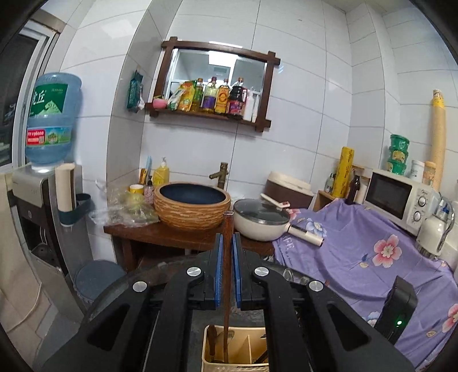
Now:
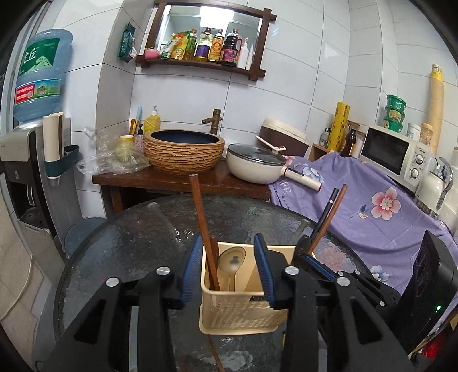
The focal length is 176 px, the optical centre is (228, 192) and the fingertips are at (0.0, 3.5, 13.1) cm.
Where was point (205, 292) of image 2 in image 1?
[205, 363]
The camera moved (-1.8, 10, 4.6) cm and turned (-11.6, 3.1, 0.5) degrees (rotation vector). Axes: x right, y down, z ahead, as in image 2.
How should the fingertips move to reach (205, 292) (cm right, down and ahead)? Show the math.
Same point in image 1: (205, 363)
Lens distortion: too large to triangulate
Depth ≈ 14.4 cm
Right of the camera ≈ -2.2 cm
Down from the camera ≈ 9.4 cm
From the fingertips = (right, down, depth) − fingertips = (-2.2, 9.4, 14.4) − (0.0, 3.5, 13.1) = (-2.2, 5.9, 1.3) cm
Between the fingers? no
